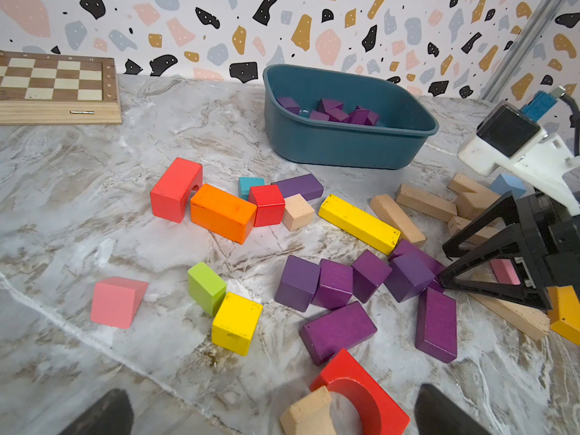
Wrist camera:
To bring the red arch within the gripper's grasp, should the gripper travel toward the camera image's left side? no
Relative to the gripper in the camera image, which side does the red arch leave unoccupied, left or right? left
